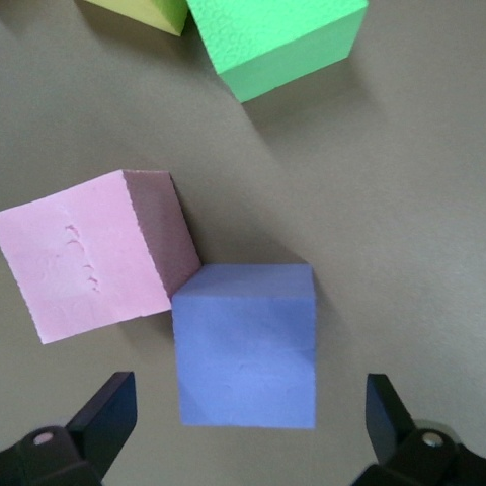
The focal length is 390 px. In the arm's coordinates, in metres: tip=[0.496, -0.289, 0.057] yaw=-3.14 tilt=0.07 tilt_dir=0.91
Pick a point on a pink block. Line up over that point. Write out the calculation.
Pink block: at (100, 252)
Where the gripper would land: (252, 389)
Offset right in the image ≈ -0.062 m
Offset up in the image ≈ 0.060 m
Image right, in the arm's axes = (cos(yaw), sin(yaw)) = (cos(-3.14), sin(-3.14)) = (-1.000, -0.002)
Image up, in the arm's axes = (-sin(yaw), cos(yaw)) = (0.002, -1.000)
Move = offset right × image right + offset up × image up = -0.062 × (-1.000, -0.002) + 0.060 × (0.002, -1.000) = (0.062, -0.060) m
Goal = tip + move = (0.496, -0.289) + (0.062, -0.060) = (0.558, -0.349) m
Length of the move = √(0.062² + (-0.060)²) = 0.086 m
Lined up already (within 0.02 m)? 0.086 ≥ 0.02, so no
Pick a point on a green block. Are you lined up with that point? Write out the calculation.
Green block: at (264, 45)
Where the gripper would land: (252, 389)
Offset right in the image ≈ 0.008 m
Offset up in the image ≈ 0.138 m
Image right, in the arm's axes = (cos(yaw), sin(yaw)) = (cos(-3.14), sin(-3.14)) = (-1.000, -0.002)
Image up, in the arm's axes = (-sin(yaw), cos(yaw)) = (0.002, -1.000)
Move = offset right × image right + offset up × image up = 0.008 × (-1.000, -0.002) + 0.138 × (0.002, -1.000) = (-0.008, -0.138) m
Goal = tip + move = (0.496, -0.289) + (-0.008, -0.138) = (0.488, -0.427) m
Length of the move = √((-0.008)² + (-0.138)²) = 0.138 m
Lined up (within 0.02 m)? 0.138 ≥ 0.02, so no
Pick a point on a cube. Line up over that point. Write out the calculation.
Cube: at (244, 318)
Where the gripper would land: (252, 389)
Offset right in the image ≈ -0.003 m
Offset up in the image ≈ 0.032 m
Image right, in the arm's axes = (cos(yaw), sin(yaw)) = (cos(-3.14), sin(-3.14)) = (-1.000, -0.002)
Image up, in the arm's axes = (-sin(yaw), cos(yaw)) = (0.002, -1.000)
Move = offset right × image right + offset up × image up = -0.003 × (-1.000, -0.002) + 0.032 × (0.002, -1.000) = (0.003, -0.032) m
Goal = tip + move = (0.496, -0.289) + (0.003, -0.032) = (0.499, -0.321) m
Length of the move = √(0.003² + (-0.032)²) = 0.032 m
Lined up already (within 0.02 m)? 0.032 ≥ 0.02, so no
